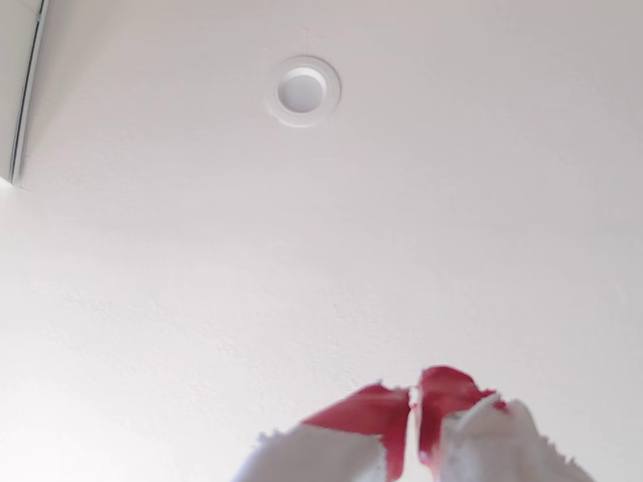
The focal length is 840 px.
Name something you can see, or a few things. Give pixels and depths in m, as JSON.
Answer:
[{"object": "ceiling", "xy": [504, 241], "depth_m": 1.648}]

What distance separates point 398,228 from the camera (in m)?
1.668

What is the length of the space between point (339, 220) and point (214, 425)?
485 mm

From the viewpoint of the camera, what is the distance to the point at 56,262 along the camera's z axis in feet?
5.592

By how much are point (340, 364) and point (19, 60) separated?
983 millimetres

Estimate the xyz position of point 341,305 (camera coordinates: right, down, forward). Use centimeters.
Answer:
(3.9, 12.8, 164.3)

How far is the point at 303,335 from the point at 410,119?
49.6 centimetres

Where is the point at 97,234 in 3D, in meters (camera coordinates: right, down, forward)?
(-0.475, -0.012, 1.711)

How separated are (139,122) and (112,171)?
12.2 centimetres

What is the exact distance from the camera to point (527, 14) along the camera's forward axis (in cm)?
175.0

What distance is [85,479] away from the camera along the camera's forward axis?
1.607 m

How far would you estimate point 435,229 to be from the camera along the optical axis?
166.1 cm

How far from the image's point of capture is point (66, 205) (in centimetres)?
172.9

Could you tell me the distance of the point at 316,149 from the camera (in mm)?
1712

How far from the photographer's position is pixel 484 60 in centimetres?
173.1
